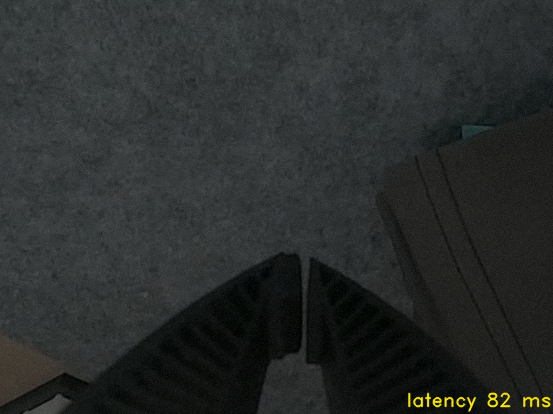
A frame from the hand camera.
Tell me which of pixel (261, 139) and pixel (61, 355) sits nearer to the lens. pixel (261, 139)
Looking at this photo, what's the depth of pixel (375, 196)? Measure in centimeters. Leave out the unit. 21.1
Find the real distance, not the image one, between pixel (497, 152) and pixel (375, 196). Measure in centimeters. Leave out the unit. 4.3
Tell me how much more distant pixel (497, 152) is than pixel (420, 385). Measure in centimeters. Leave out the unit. 9.0
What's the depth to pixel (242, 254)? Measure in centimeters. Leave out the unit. 24.3
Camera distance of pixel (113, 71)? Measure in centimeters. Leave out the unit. 22.1
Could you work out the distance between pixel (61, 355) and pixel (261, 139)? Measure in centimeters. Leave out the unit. 11.4
